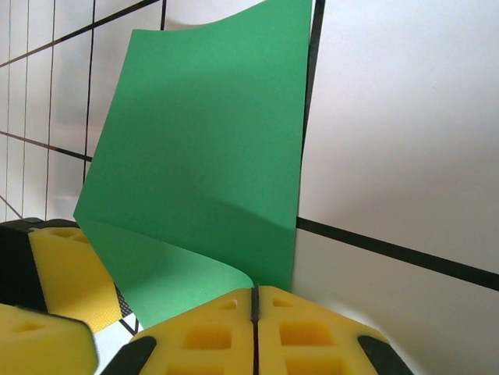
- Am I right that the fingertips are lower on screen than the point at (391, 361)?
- no
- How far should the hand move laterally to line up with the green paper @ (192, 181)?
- left: 0.027 meters
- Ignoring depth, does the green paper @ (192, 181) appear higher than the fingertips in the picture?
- yes
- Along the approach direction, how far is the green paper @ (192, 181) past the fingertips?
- about 0.056 meters
